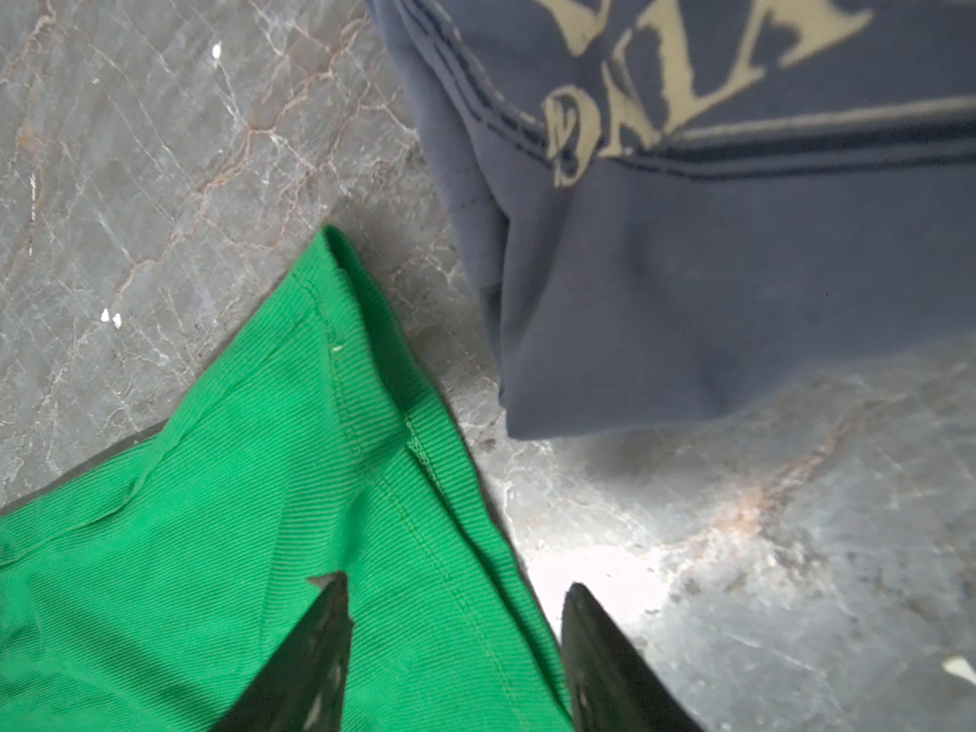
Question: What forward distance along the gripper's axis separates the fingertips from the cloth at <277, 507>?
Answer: 54 millimeters

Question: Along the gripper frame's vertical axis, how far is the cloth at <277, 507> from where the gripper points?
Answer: 26 millimeters down

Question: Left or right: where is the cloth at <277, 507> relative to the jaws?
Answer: left

